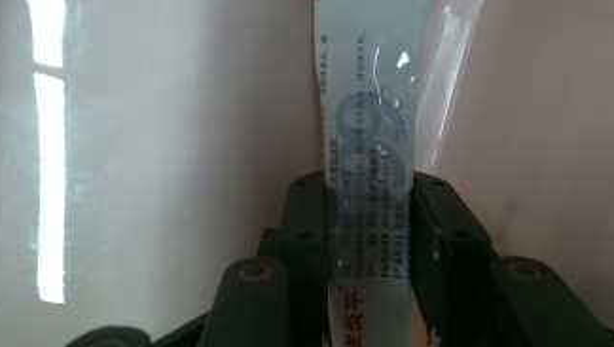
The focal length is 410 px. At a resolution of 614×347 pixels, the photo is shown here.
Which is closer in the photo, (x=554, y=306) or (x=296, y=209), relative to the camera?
(x=554, y=306)

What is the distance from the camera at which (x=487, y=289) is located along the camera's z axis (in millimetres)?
70

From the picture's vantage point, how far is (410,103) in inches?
3.52

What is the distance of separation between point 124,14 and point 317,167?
2.40 inches

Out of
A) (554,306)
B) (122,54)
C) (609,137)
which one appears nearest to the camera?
(554,306)

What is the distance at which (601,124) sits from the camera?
85 millimetres

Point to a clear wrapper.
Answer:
(372, 143)

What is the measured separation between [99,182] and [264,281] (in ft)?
0.205

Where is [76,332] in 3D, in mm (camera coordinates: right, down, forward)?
(-63, 44, 115)

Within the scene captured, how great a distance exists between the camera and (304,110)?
0.118 metres

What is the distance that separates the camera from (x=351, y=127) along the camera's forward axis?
0.296 feet

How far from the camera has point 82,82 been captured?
102mm

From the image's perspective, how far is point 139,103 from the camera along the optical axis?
0.349 ft

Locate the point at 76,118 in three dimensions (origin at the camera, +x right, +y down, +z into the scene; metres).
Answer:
(-0.056, -0.013, 0.103)

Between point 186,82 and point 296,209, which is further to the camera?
point 186,82

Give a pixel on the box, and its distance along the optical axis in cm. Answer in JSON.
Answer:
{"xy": [368, 116], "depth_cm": 9.0}

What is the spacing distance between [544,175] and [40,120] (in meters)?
0.123

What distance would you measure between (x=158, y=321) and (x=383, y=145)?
0.083 m

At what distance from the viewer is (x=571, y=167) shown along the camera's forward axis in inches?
3.60
